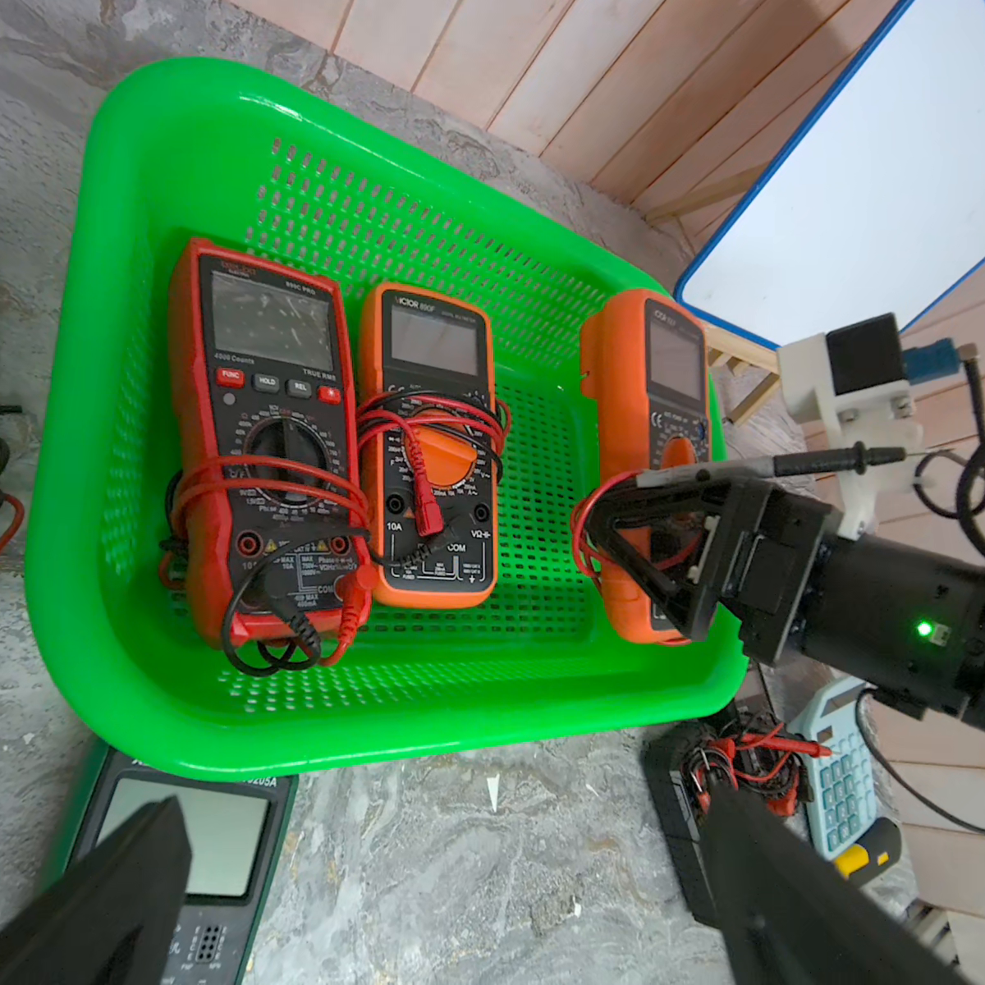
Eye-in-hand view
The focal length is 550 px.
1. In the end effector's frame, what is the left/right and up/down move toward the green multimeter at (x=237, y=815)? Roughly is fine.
87 mm left and 126 mm down
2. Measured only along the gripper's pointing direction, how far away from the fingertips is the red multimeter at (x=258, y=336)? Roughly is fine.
~191 mm
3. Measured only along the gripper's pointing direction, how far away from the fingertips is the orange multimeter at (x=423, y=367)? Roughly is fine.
~243 mm
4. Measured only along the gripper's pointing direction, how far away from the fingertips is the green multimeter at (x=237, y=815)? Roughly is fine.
~89 mm
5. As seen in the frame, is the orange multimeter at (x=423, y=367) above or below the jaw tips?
Above
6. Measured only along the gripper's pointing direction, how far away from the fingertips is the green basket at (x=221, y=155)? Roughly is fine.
~212 mm
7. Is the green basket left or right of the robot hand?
Left
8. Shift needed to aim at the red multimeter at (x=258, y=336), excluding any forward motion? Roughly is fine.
83 mm left and 39 mm up
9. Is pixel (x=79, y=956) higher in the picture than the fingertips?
No
